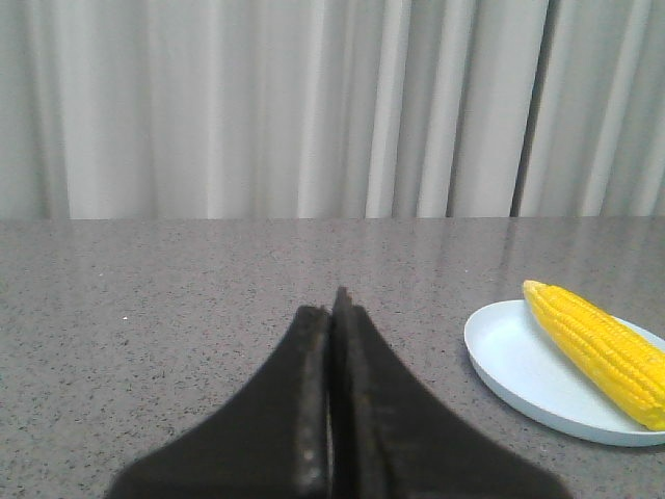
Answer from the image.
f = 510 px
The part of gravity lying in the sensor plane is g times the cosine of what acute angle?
22 degrees.
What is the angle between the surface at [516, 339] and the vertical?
86 degrees.
